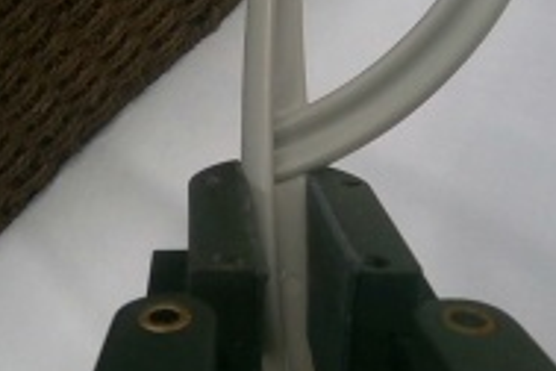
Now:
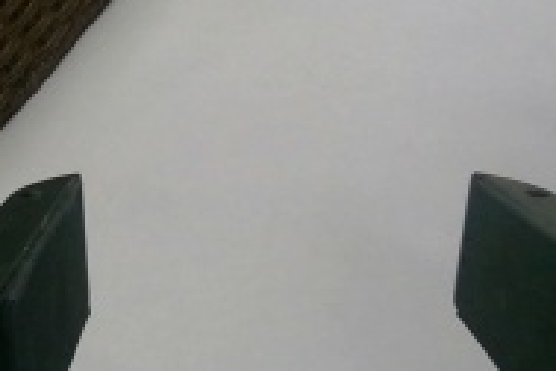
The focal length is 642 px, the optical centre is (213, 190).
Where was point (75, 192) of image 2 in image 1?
on the gripper
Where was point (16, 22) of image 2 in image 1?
out of view
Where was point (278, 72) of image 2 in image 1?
[555, 95]
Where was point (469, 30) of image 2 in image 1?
out of view
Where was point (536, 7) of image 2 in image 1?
out of view
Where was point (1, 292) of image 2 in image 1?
on the gripper
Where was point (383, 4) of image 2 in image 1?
out of view
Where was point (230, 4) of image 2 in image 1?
out of view
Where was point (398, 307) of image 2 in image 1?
out of view
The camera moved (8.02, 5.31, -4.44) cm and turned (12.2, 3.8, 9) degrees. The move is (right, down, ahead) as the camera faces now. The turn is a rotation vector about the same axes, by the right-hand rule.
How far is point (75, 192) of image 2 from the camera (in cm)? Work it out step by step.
Match in image 1: it moves with the camera, so can't triangulate
Depth by eye ≈ 10.5 cm
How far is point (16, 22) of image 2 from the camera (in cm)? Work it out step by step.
Match in image 1: out of view, so can't triangulate
Depth by eye ≈ 38.4 cm
